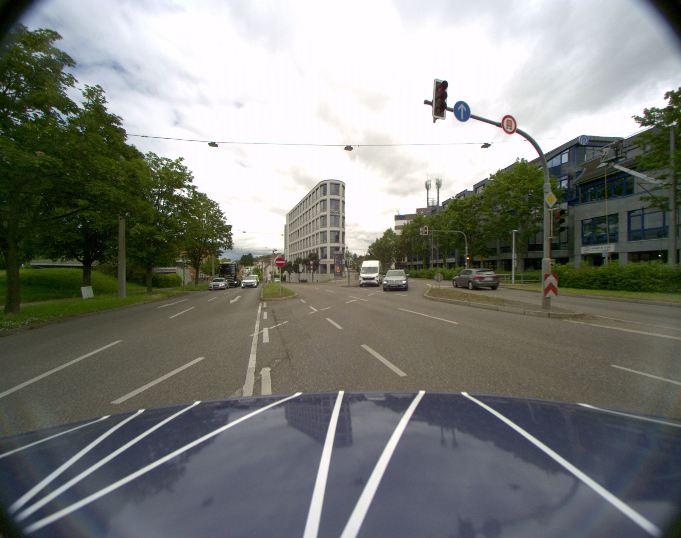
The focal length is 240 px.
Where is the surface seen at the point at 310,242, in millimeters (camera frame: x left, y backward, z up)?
(7811, -60335, 7385)

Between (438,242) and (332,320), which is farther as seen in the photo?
(438,242)

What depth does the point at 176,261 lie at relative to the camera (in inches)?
734

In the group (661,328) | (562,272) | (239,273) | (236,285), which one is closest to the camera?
(661,328)

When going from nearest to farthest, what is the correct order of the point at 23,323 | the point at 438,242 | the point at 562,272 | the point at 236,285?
the point at 23,323
the point at 562,272
the point at 236,285
the point at 438,242

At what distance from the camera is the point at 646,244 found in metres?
20.5

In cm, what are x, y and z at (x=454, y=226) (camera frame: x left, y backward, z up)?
(-1727, -3664, 686)

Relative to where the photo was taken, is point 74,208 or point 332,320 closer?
point 332,320

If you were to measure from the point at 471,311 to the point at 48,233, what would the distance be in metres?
15.9

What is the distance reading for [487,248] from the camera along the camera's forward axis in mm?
34899

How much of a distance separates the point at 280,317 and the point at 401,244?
55.5 meters

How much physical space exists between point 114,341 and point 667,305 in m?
17.5

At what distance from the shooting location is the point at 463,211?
1497 inches

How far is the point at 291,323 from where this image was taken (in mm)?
7714

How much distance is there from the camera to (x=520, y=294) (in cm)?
1444

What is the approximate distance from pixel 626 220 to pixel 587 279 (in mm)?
13009

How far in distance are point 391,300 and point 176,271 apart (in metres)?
40.1

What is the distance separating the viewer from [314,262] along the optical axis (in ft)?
160

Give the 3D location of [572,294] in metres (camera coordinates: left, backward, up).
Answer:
(-11.86, -12.27, -1.16)

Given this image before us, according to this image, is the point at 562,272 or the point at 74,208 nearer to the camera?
the point at 74,208

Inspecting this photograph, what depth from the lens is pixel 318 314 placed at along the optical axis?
30.1 feet

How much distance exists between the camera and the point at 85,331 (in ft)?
24.3

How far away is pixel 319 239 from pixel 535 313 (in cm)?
4766
